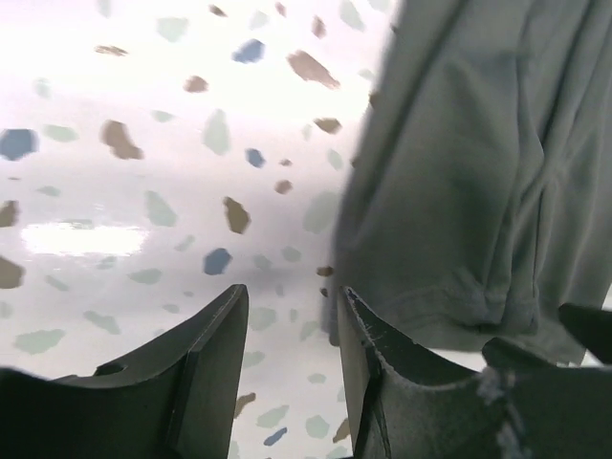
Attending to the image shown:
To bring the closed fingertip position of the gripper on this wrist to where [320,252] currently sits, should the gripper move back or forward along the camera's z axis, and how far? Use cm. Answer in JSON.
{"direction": "forward", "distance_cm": 6.0}

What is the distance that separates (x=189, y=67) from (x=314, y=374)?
0.180 metres

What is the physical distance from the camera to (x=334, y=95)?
191 millimetres

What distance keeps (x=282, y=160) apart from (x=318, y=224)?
0.131 ft

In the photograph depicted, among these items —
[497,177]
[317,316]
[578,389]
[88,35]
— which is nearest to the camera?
[578,389]

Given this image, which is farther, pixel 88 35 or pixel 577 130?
pixel 577 130

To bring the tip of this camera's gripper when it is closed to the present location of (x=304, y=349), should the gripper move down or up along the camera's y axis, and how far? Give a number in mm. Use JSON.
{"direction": "down", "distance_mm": 44}

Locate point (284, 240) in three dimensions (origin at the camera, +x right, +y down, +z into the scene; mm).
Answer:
(-15, 4, 201)

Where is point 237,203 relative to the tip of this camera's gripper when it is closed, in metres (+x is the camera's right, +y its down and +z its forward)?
(-0.030, -0.039, 0.041)

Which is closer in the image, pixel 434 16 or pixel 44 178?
pixel 44 178

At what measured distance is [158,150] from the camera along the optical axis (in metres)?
0.174

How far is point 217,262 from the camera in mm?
193

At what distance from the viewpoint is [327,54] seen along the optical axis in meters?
0.186

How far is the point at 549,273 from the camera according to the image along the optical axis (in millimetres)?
257

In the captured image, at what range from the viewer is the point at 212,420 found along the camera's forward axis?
93 mm

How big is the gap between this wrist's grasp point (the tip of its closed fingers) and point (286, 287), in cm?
6.0

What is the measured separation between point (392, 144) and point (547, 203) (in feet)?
0.391

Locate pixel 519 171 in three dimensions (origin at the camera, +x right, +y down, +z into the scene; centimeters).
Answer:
(10.6, -3.1, 18.8)

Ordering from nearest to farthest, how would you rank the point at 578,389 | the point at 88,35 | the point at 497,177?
the point at 578,389 → the point at 88,35 → the point at 497,177

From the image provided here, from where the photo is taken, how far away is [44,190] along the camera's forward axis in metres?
0.164

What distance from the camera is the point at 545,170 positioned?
23.2 centimetres

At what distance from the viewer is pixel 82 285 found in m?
0.177

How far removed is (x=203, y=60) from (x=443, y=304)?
0.192m

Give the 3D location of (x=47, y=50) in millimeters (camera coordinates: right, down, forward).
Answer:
(-110, -76, 153)

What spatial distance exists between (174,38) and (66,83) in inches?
1.97

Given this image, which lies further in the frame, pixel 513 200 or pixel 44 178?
pixel 513 200

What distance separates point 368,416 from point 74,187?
161 millimetres
